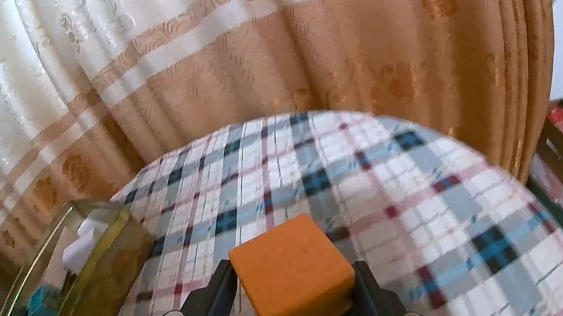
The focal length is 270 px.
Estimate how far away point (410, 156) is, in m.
0.18
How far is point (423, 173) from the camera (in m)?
0.16
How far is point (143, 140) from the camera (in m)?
0.40
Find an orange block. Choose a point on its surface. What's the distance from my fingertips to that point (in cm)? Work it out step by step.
Where the fingertips would meet: pixel (293, 271), depth ~ 12.9 cm
Orange block: pixel (296, 279), depth ~ 9.5 cm
Ahead = object depth - fingertip depth = 9.5 - 12.9 = -3.4 cm
Right of the fingertips ~ 0.1 cm
Down from the fingertips ~ -0.7 cm
Straight-line distance = sqrt(ahead**2 + right**2 + down**2) = sqrt((-3.4)**2 + 0.1**2 + (-0.7)**2) = 3.5 cm
